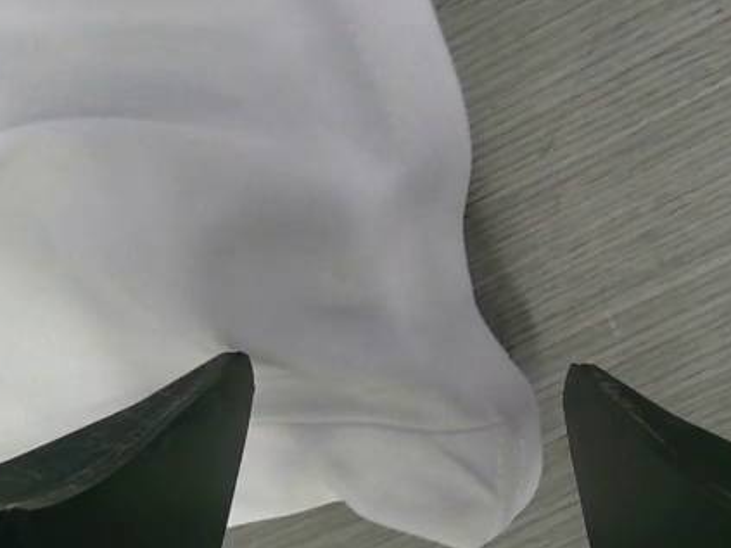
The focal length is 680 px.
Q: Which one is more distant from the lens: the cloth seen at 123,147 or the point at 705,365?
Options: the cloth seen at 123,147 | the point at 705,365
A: the point at 705,365
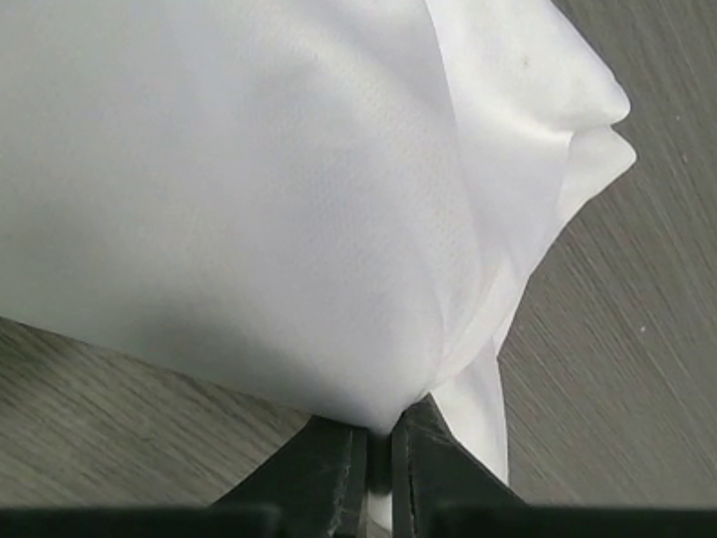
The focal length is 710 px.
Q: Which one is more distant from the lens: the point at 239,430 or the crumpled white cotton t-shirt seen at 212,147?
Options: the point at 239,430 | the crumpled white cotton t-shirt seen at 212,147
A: the point at 239,430
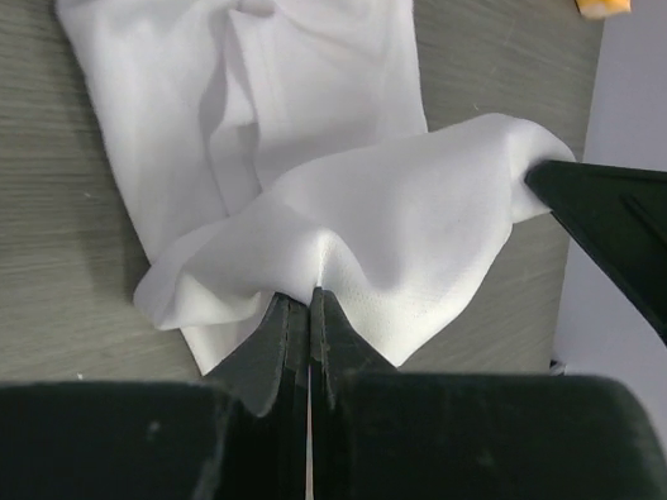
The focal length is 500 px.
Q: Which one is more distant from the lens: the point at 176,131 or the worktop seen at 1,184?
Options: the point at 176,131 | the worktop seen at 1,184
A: the point at 176,131
